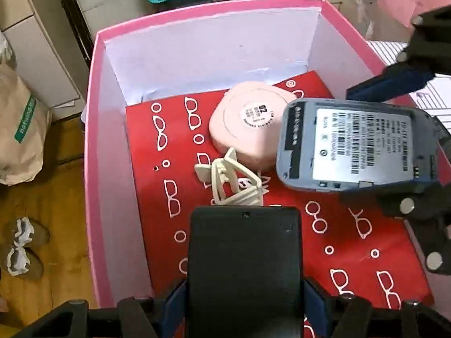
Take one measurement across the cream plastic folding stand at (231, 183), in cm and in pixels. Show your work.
Real span ≈ 3.2 cm
Opposite edges: (212, 193), (254, 173)
Span in the image = sqrt((254 - 212)^2 + (193 - 173)^2) = 47 px
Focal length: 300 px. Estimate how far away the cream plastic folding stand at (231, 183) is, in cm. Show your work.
Distance = focal length * real span / span in the image = 300 * 3.2 / 47 = 20.4 cm
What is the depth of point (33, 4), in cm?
59.5
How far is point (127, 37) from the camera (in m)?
0.206
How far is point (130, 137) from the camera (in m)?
0.254
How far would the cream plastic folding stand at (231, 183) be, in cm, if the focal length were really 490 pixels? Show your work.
Distance = focal length * real span / span in the image = 490 * 3.2 / 47 = 33.4 cm
